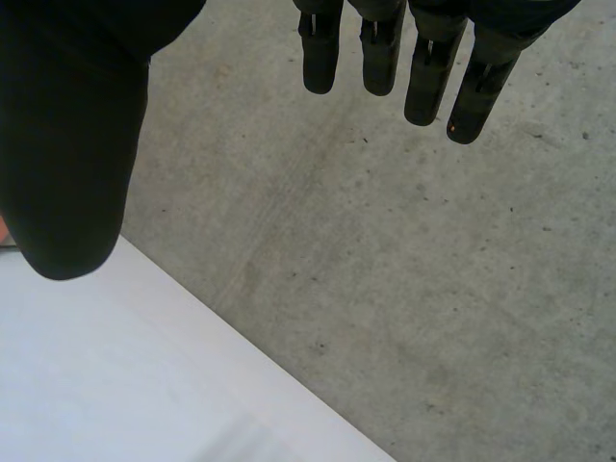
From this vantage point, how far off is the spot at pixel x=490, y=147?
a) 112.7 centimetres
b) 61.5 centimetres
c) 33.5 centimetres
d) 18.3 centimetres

b

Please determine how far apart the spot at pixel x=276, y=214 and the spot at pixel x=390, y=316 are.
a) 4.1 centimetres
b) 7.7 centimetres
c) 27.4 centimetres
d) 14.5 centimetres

c

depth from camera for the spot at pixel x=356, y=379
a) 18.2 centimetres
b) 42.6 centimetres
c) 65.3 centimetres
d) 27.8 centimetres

c

